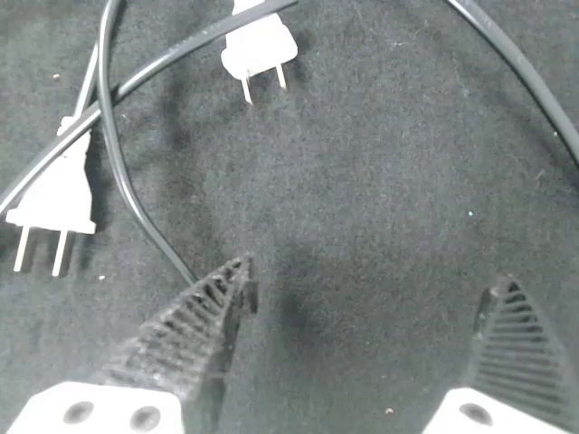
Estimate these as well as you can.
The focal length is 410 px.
Distance (the spot at pixel (x=266, y=289), the spot at pixel (x=177, y=320)) (cm): 4
farther object (the spot at pixel (x=266, y=289) | the spot at pixel (x=177, y=320)): spot at pixel (x=266, y=289)
measured depth of the spot at pixel (x=118, y=89) (cm): 14
the spot at pixel (x=251, y=193) distance from lens (cm): 14
